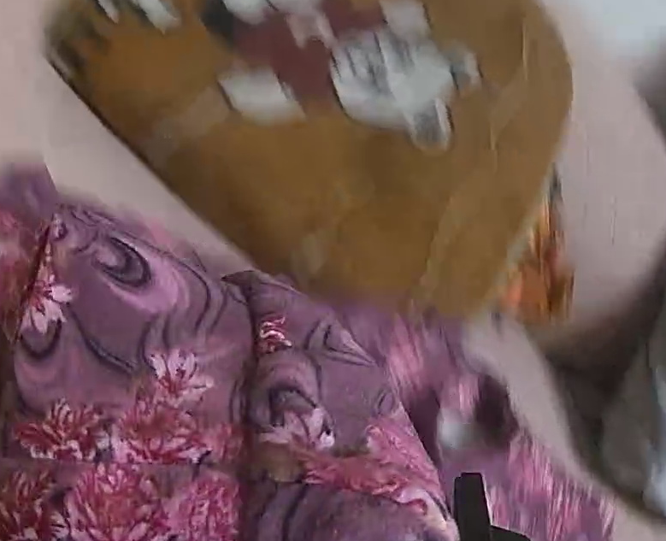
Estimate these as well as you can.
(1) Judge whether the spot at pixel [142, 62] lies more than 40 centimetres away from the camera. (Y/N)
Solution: N
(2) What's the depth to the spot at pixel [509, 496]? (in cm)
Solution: 32.9 centimetres
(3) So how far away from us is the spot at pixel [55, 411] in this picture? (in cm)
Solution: 11.4 centimetres
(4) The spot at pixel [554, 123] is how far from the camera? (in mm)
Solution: 369 millimetres
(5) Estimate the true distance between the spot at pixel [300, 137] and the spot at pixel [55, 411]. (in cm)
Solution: 25.2 centimetres
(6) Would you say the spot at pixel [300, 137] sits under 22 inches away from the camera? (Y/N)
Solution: Y
